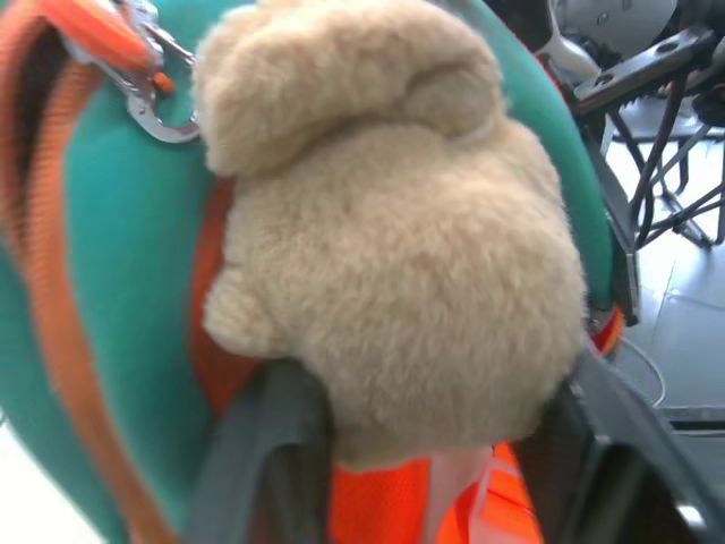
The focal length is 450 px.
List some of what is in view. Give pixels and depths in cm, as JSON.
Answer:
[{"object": "bear", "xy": [397, 237], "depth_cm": 6.3}]

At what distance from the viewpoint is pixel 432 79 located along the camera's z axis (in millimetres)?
67

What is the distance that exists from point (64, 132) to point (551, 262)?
0.280 ft

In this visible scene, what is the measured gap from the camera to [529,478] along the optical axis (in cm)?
7.8

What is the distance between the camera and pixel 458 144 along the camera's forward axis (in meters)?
0.071

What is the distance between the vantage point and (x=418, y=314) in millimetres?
62

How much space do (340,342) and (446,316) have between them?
0.62 inches

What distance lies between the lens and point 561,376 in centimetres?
6.7

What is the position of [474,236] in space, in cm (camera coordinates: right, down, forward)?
(1.6, -0.5, 6.2)

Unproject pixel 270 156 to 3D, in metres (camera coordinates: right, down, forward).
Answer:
(-0.014, -0.018, 0.068)

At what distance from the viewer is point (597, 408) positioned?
0.204ft

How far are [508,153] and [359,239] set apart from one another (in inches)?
1.17

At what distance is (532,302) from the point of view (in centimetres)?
6.3

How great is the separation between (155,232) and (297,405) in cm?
3.8

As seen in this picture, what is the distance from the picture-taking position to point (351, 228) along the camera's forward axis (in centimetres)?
6.5
